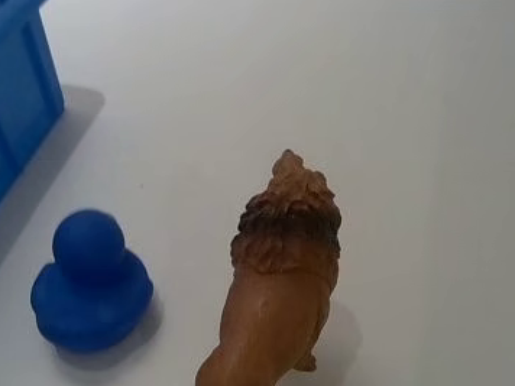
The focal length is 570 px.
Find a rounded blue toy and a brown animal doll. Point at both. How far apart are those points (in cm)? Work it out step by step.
Rounded blue toy: pixel (90, 297), depth ≈ 21.0 cm
Brown animal doll: pixel (287, 246), depth ≈ 16.8 cm
Gap in the image plane ≈ 7.0 cm
Depth gap = 21.0 - 16.8 = 4.2 cm
Total distance = √(gap in the image plane² + depth gap²) = √(7.0² + 4.2²) = 8.2 cm
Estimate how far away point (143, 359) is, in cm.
22.1
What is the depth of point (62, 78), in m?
0.349
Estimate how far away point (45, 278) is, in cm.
21.7
